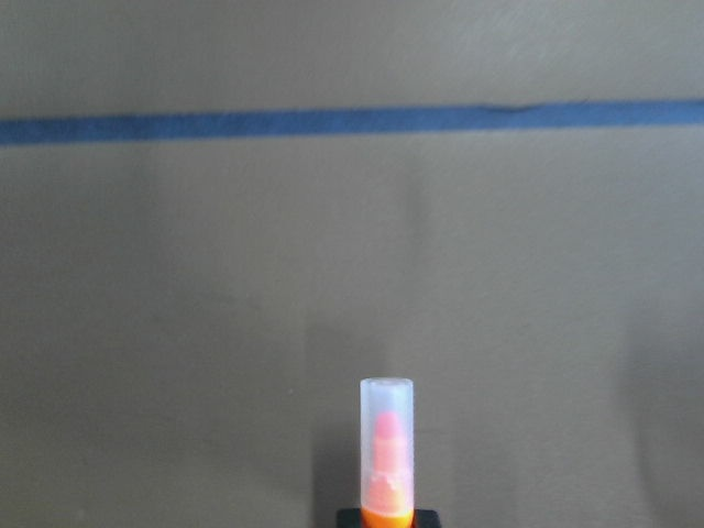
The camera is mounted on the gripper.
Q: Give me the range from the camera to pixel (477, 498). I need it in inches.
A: 6.8 in
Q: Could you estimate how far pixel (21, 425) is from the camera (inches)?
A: 6.8 in
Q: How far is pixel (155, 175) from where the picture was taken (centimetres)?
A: 18.0 cm
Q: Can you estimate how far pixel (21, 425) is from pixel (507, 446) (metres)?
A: 0.165 m
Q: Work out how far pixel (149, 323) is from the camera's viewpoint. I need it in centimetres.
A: 17.6 cm
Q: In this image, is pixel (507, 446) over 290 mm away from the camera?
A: nope
